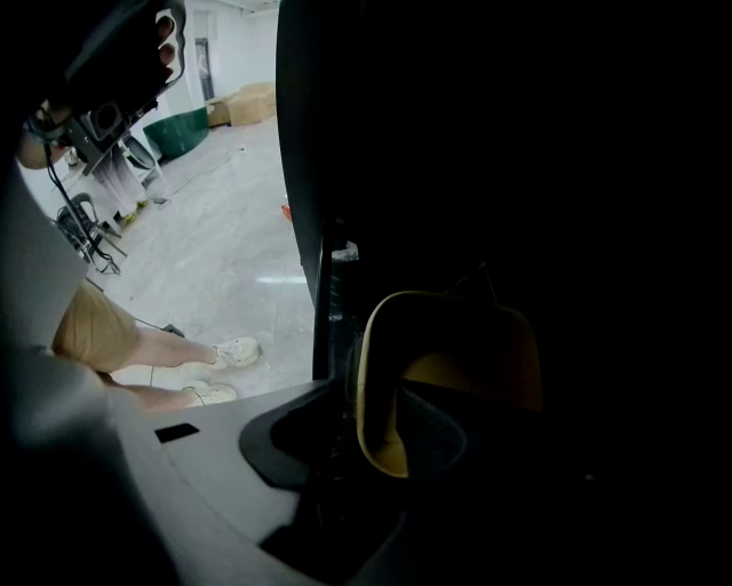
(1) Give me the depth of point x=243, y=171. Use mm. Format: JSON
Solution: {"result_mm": 1320}
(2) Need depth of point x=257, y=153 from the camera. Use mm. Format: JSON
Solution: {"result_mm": 1487}
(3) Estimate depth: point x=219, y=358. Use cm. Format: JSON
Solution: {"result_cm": 68.8}
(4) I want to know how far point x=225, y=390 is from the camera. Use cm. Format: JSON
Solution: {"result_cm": 65.2}
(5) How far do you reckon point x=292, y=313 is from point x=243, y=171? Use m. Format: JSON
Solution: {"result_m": 1.686}
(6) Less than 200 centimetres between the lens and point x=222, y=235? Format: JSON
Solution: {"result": true}
